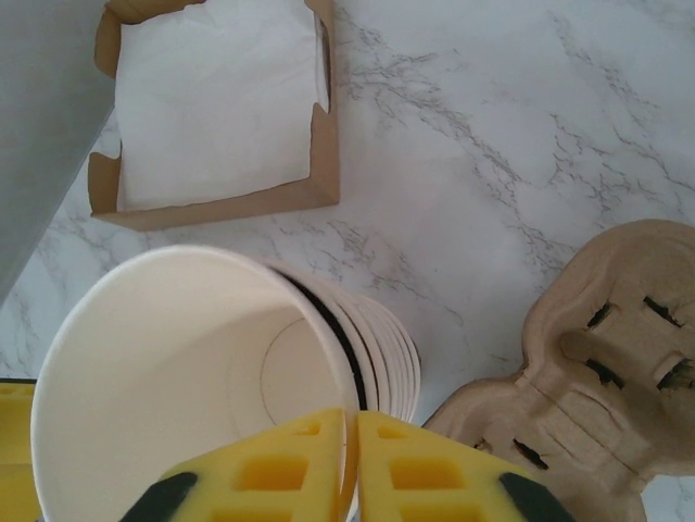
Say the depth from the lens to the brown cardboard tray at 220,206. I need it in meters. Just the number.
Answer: 0.335
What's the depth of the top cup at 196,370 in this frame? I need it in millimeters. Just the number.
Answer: 156
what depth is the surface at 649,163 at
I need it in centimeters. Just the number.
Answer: 28.7
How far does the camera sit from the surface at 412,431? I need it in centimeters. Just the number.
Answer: 7.8
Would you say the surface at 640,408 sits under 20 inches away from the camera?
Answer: yes
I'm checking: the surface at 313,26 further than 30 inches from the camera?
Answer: no
